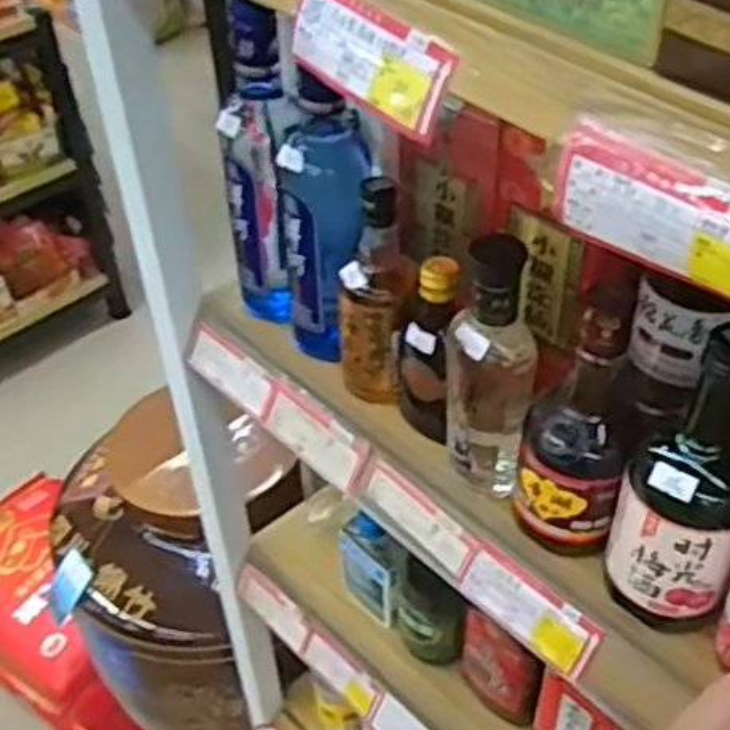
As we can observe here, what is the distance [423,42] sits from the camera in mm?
385

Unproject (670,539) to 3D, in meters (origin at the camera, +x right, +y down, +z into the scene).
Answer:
(0.152, 0.087, 0.445)

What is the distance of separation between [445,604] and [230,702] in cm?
51.4

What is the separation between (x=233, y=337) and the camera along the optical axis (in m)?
0.702

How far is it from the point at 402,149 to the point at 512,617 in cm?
30.1

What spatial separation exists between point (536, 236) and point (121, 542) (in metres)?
0.756

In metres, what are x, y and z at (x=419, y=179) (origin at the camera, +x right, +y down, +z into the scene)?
(0.038, -0.118, 0.608)

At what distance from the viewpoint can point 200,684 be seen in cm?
116.0

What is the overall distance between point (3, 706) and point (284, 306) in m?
1.578

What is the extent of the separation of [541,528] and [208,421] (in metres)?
0.369

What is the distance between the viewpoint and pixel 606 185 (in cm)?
33.2

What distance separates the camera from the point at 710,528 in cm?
43.5

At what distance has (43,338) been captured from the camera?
2.520 metres

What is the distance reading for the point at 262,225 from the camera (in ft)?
2.106

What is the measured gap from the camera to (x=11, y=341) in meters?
2.519

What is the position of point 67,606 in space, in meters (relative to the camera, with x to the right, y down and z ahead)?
(-0.352, 0.294, 1.163)

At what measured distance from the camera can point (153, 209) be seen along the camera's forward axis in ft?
2.197
